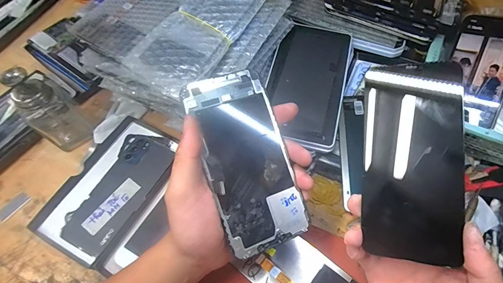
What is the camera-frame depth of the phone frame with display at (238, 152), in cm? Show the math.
Edge pixels: (218, 77), (274, 246)
Real span across the line of sight ~ 15.9 cm
Apparent span = sqrt((274 - 218)**2 + (246 - 77)**2) = 178 px
Focal length ~ 300 px
Distance from the camera = focal length * real span / apparent span = 300 * 15.9 / 178 = 26.8 cm
